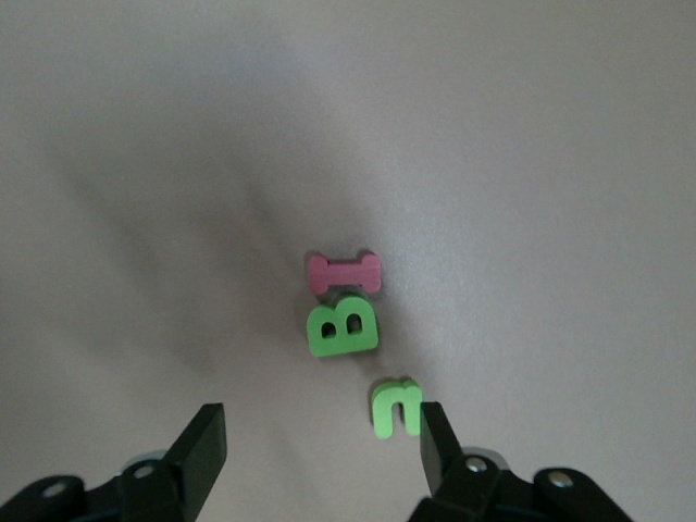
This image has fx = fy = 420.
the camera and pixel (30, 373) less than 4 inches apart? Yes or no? no
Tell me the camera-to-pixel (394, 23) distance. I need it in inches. 7.1
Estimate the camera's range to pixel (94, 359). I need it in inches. 7.4
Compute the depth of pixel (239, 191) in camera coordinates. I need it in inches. 7.3
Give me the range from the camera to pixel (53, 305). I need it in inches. 7.3
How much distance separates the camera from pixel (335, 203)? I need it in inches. 7.4
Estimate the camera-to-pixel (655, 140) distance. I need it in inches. 7.6
